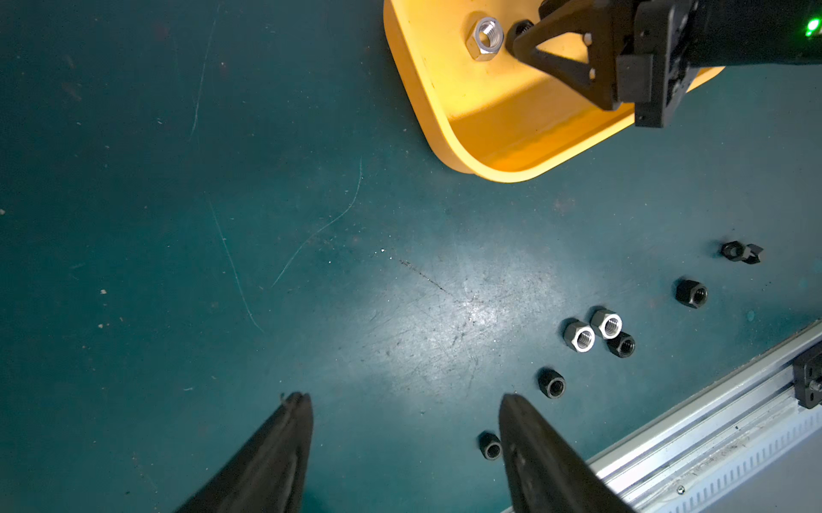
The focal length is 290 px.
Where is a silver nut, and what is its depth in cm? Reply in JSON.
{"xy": [483, 43], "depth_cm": 22.1}
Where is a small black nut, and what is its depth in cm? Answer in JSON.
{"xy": [623, 344], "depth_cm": 29.3}
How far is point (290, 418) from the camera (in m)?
0.082
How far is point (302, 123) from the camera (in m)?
0.206
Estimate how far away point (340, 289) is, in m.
0.226
